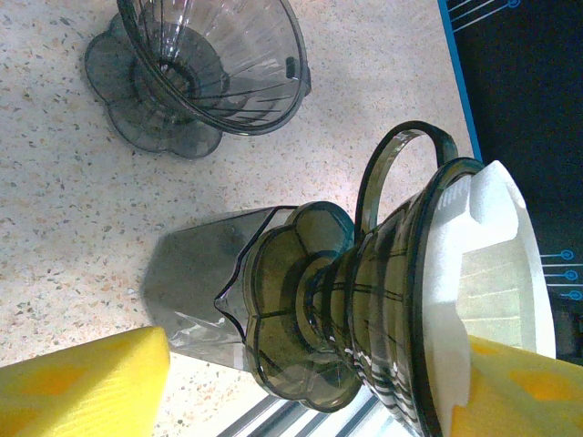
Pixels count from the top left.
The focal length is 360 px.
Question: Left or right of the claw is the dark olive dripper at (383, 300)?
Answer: Hmm, right.

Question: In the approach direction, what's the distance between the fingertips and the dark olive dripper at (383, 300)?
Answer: The dark olive dripper at (383, 300) is 0.010 meters ahead.

